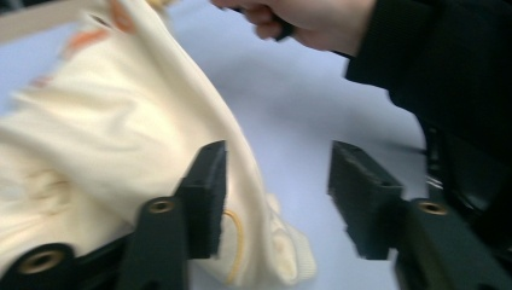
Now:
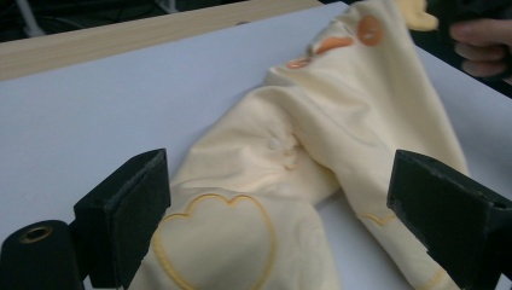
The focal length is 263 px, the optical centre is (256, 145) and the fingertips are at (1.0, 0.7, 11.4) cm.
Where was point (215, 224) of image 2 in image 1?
out of view
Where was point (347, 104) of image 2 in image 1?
[110, 109]
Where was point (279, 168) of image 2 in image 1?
[35, 219]
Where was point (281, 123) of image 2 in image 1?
[15, 164]
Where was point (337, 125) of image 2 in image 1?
[84, 140]
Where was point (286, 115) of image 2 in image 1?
[24, 150]
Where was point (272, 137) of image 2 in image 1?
[5, 185]
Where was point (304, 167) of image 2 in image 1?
[78, 203]
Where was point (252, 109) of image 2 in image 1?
out of view
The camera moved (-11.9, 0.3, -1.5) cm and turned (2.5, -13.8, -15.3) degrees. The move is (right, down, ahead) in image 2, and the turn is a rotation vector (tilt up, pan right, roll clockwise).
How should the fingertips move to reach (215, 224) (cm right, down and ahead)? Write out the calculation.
In image 1: out of view, so can't triangulate
Depth by eye ≈ 15.5 cm
Right of the camera = (x − centre x) × depth ÷ focal length = (215 − 256) × 15.5 ÷ 263 = -2.4 cm
Down from the camera = (y − centre y) × depth ÷ focal length = (224 − 145) × 15.5 ÷ 263 = 4.7 cm
Offset = (right, down, depth) − fingertips = (-2.4, 4.7, 15.5) − (1.0, 0.7, 11.4) = (-3.4, 4.0, 4.1) cm
Between the fingers? no
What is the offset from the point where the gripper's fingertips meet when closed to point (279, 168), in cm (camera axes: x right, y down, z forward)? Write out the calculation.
In image 1: (35, 219)
Lens distortion: small
Without the rotation = (35, 219) rotated by (-2.5, 13.8, 15.3) degrees = (114, 174)
Disparity in x = 114 − 279 = -165 px
Pixels from centre = 114 − 256 = -142 px
Depth = (focal length × move right − pixels from centre × move ahead) ÷ disparity = (263 × (-11.9) − (-142) × (-1.5)) ÷ (-165) = (-3129.7 − 213) ÷ (-165) = -3342.7 ÷ (-165) = 20.3 cm
Right of the camera = (x − centre x) × depth ÷ focal length = (279 − 256) × 20.3 ÷ 263 = 1.8 cm
Down from the camera = (y − centre y) × depth ÷ focal length = (168 − 145) × 20.3 ÷ 263 = 1.8 cm
Offset = (right, down, depth) − fingertips = (1.8, 1.8, 20.3) − (1.0, 0.7, 11.4) = (0.8, 1.1, 8.9) cm
Between the fingers? no
